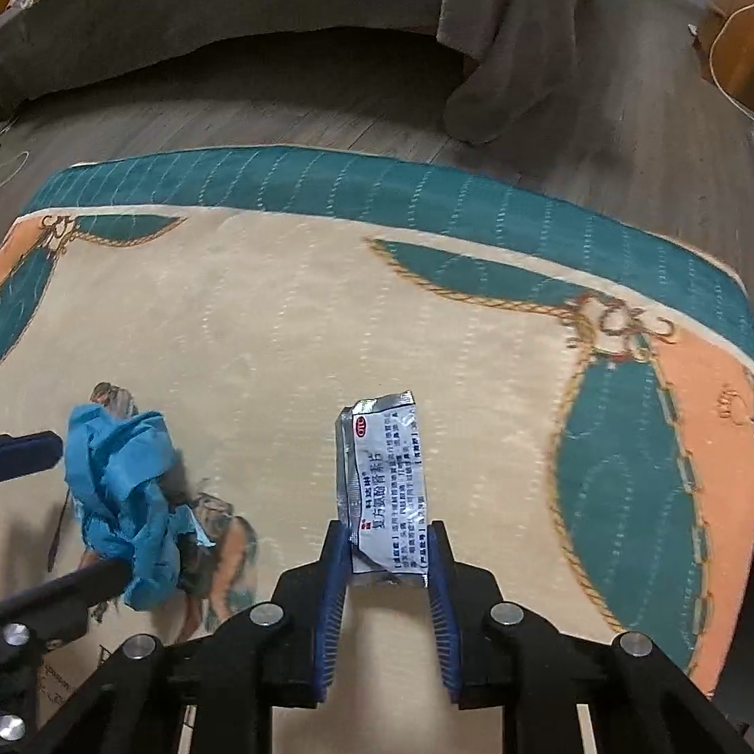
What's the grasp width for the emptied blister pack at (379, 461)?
Somewhere near 2.6 cm.
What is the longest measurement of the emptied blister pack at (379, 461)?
5.5 cm end to end.
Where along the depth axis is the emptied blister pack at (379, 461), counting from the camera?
Approximately 12.2 cm.
